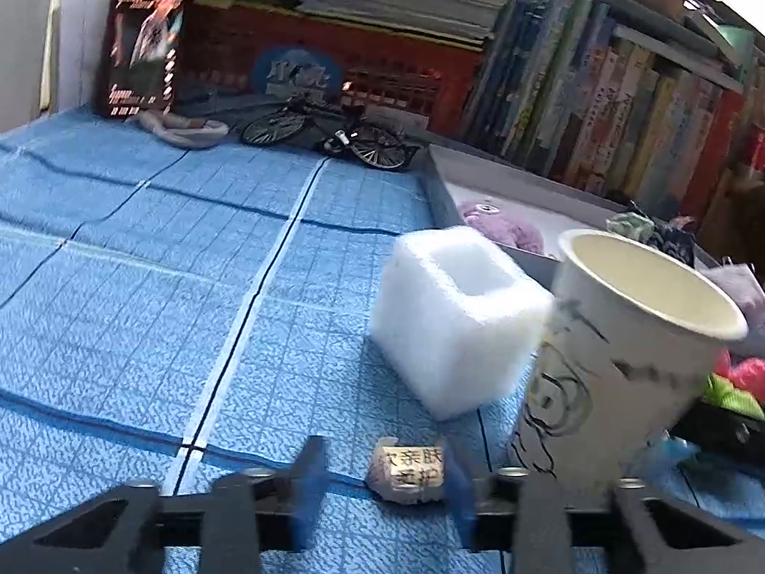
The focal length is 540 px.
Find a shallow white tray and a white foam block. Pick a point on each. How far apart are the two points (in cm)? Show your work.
Shallow white tray: pixel (507, 183), depth: about 51.5 cm
White foam block: pixel (453, 318), depth: about 19.3 cm
Offset in the image plane: about 16.5 cm
Depth offset = 51.5 - 19.3 = 32.2 cm
Straight-line distance = sqrt(offset in the image plane^2 + depth offset^2) = sqrt(16.5^2 + 32.2^2) = 36.2 cm
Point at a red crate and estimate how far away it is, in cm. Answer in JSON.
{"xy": [342, 56], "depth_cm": 53.1}
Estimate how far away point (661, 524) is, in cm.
8.3
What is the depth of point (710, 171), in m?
0.61
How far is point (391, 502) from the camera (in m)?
0.17
